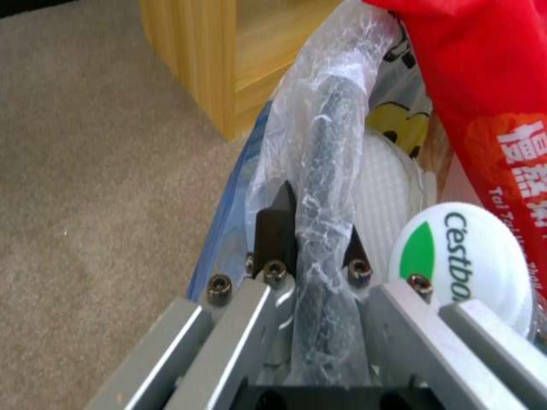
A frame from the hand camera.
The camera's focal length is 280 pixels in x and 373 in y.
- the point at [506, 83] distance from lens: 9cm
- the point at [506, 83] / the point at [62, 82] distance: 79cm
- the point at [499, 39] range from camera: 8cm
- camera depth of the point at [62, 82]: 62cm
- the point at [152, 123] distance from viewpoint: 59cm
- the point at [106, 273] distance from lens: 42cm
